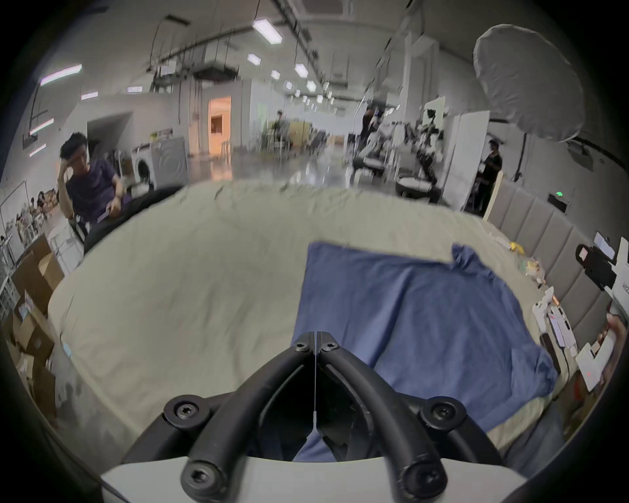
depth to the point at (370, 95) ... 510.1 cm
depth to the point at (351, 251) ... 47.6 cm
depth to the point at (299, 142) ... 598.3 cm
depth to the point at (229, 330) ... 26.8 cm
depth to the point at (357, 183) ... 317.3 cm
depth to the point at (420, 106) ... 386.5 cm
